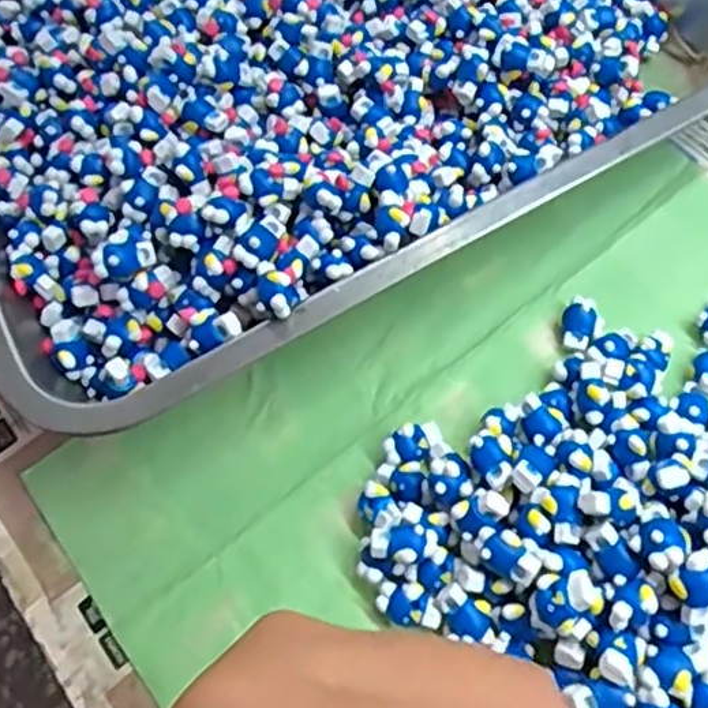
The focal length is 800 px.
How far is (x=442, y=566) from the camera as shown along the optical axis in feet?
0.90

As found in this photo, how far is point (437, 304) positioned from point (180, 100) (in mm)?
136

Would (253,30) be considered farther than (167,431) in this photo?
Yes

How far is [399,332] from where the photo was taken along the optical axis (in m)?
0.32

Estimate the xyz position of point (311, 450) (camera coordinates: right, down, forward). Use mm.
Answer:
(-15, 36, 305)

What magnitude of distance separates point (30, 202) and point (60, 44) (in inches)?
3.29

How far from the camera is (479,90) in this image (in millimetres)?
333

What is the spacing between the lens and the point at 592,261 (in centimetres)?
32.7

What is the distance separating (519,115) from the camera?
332 mm

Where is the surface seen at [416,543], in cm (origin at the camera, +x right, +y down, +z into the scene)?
(2.1, 6.2, 26.9)

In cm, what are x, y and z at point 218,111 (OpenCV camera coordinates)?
(-5.6, -10.2, 32.8)

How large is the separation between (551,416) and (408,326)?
68mm

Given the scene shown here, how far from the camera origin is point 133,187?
30.9 cm

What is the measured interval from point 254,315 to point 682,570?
166 millimetres

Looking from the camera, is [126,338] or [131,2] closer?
[126,338]

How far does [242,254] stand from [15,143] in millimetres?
129

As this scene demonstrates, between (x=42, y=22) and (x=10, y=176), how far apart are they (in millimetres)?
84

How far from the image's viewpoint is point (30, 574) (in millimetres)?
301

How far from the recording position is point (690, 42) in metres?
0.36

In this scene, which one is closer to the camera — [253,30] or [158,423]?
[158,423]

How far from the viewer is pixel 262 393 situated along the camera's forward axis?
1.043 ft
